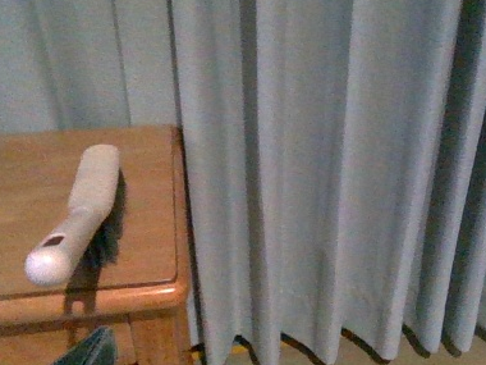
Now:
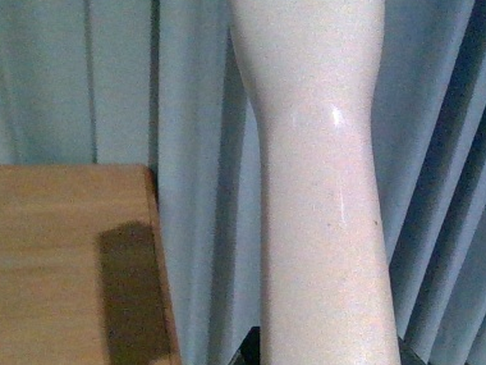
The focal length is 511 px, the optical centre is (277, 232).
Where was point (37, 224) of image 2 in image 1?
[72, 168]
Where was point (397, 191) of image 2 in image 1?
[419, 137]
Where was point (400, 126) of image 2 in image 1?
[416, 70]
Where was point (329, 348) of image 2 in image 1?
out of view
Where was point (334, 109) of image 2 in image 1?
out of view
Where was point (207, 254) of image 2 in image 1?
[240, 213]
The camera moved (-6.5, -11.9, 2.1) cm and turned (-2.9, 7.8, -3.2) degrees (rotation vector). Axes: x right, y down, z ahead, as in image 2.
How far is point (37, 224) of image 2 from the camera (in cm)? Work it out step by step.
In image 1: (72, 168)
Lens distortion: small
With the camera's turn undone = (72, 168) rotated by (2.9, -7.8, 3.2) degrees = (-11, 122)
Shift in y = 122 − 224 = -102 px
Pixels from centre = 122 − 232 = -110 px
Depth = (focal length × move down − pixels from centre × move ahead) / shift = (511 × (-11.9) − (-110) × 2.1) / (-102) = (-6080.9 − (-231)) / (-102) = -5849.9 / (-102) = 57.4 cm
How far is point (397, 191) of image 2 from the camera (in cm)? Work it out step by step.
In image 1: (419, 137)
Lens distortion: small
With the camera's turn undone = (419, 137) rotated by (2.9, -7.8, 3.2) degrees = (353, 119)
Shift in y = 119 − 191 = -72 px
Pixels from centre = 119 − 232 = -113 px
Depth = (focal length × move down − pixels from centre × move ahead) / shift = (511 × (-11.9) − (-113) × 2.1) / (-72) = (-6080.9 − (-237.3)) / (-72) = -5843.6 / (-72) = 81.2 cm
